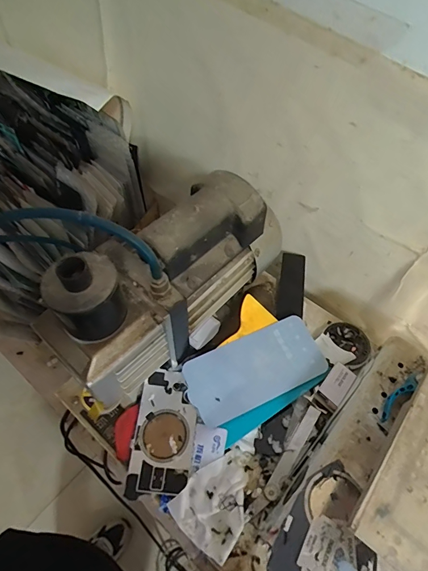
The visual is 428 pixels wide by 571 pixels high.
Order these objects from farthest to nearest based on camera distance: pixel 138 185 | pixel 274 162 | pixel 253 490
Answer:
1. pixel 138 185
2. pixel 274 162
3. pixel 253 490

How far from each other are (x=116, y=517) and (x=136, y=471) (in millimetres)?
1077

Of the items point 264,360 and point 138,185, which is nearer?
point 264,360

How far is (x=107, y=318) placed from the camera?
330 millimetres

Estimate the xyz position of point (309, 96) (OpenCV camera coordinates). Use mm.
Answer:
(106, -210, 400)

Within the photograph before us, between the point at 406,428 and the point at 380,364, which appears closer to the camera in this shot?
the point at 406,428

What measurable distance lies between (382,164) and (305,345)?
22.0cm

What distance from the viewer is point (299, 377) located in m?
0.415

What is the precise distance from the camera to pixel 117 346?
0.310 metres

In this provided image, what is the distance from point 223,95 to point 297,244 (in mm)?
232

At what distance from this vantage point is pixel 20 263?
52.9cm

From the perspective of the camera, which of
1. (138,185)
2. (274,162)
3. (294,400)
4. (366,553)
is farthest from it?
(138,185)

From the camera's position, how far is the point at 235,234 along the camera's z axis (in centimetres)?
37.6

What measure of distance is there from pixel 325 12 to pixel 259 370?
37.1 cm

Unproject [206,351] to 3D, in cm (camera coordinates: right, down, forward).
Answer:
(-0.8, 7.8, 42.6)

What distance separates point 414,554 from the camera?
23.4 centimetres

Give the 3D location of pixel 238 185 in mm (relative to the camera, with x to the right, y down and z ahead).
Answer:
(25, -102, 369)

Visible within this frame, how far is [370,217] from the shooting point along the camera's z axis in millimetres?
433

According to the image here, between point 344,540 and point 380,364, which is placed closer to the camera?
point 344,540

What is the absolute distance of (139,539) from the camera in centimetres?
119.8

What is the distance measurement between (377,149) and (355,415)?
0.273 m

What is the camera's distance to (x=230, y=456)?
1.246ft

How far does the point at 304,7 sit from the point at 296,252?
0.979 feet
